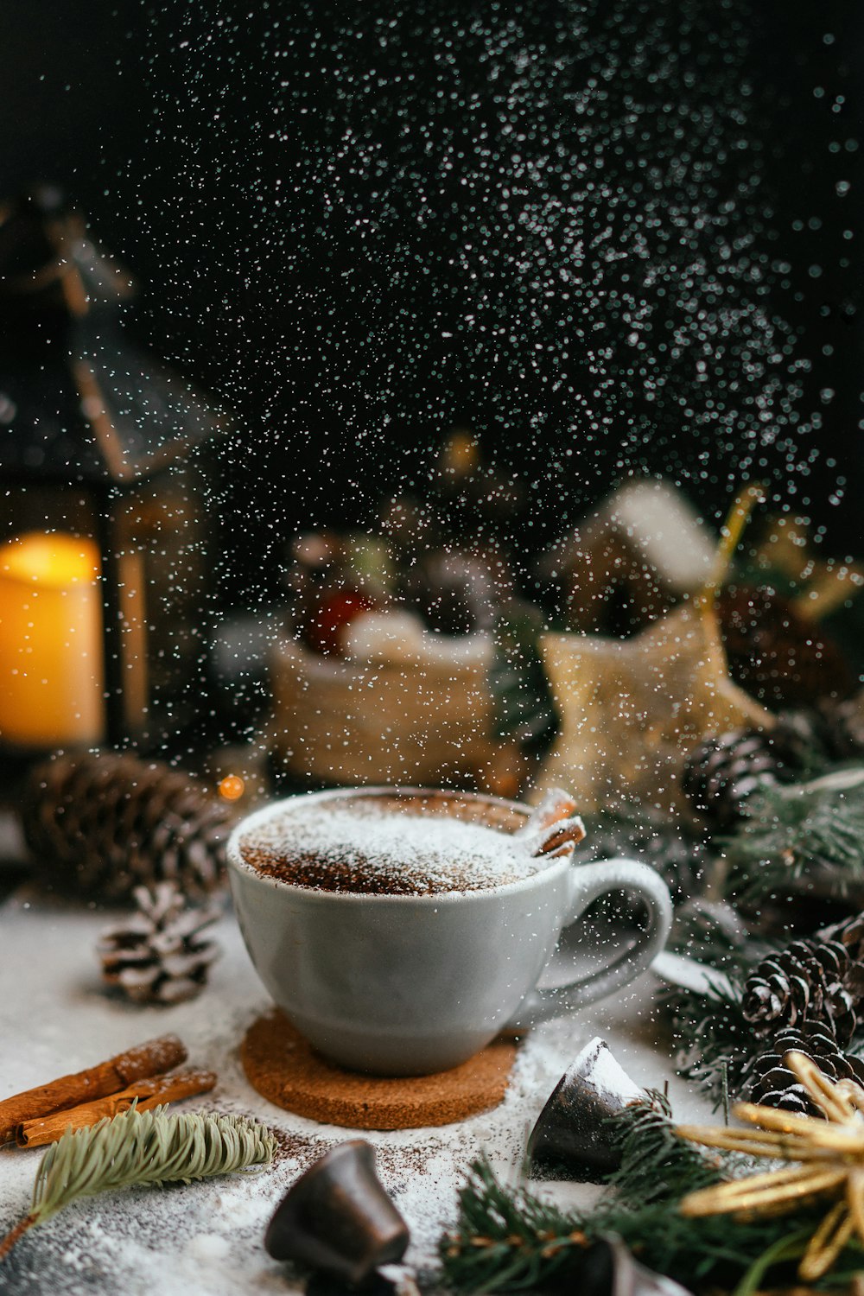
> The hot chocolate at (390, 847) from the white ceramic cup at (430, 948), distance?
40 millimetres
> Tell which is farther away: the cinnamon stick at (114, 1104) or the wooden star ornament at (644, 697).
The wooden star ornament
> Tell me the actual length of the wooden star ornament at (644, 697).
137 millimetres
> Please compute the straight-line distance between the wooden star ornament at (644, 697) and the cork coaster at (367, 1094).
197 millimetres
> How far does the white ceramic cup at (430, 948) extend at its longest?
123 millimetres
